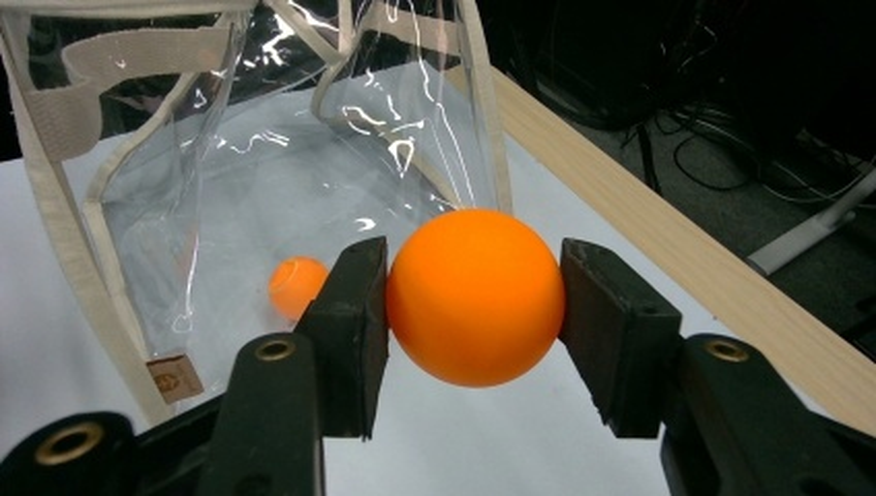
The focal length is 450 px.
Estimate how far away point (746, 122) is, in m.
1.51
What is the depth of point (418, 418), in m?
0.27
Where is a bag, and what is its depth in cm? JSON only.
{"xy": [251, 133], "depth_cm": 40.4}
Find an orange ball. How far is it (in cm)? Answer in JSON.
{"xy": [300, 275], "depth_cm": 27.6}
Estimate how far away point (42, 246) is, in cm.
31.5
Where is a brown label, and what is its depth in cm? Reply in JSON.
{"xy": [178, 383], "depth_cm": 22.6}
